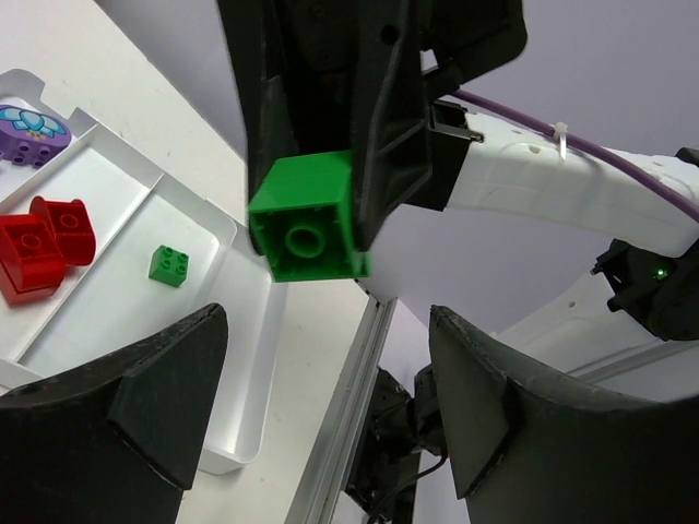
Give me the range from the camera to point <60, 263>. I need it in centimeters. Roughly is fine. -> I'd say 33 centimeters.
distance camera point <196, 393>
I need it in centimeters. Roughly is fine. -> It's about 12 centimeters away.
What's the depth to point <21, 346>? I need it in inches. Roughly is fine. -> It's 13 inches away.
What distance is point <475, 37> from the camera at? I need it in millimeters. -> Its depth is about 241 millimeters.
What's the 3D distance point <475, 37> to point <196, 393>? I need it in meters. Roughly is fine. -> They're about 0.24 meters apart.
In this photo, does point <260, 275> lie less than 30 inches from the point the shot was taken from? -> Yes
